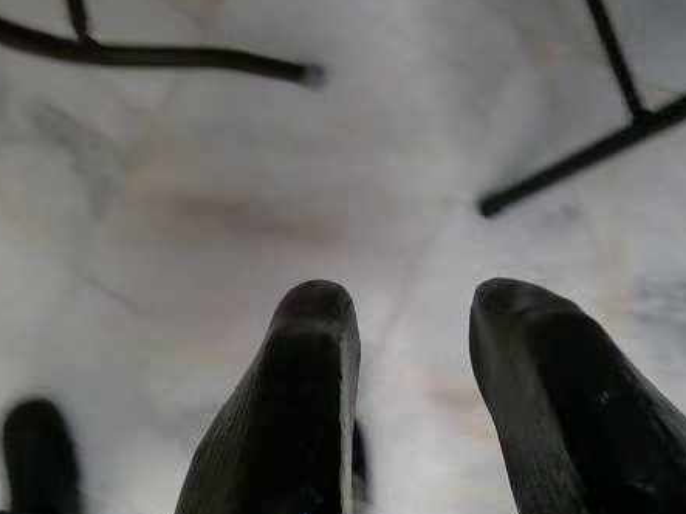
The depth of the point at (403, 203) is 66.6 cm.
The depth of the point at (305, 99) is 68.5 cm.
The depth of the point at (288, 75) is 64.9 cm.
The depth of the point at (367, 93) is 68.5 cm.
The depth of the point at (126, 417) is 63.9 cm.
The depth of the point at (539, 364) is 7.2 cm.
From the lens, the point at (107, 294) is about 65.8 cm away.
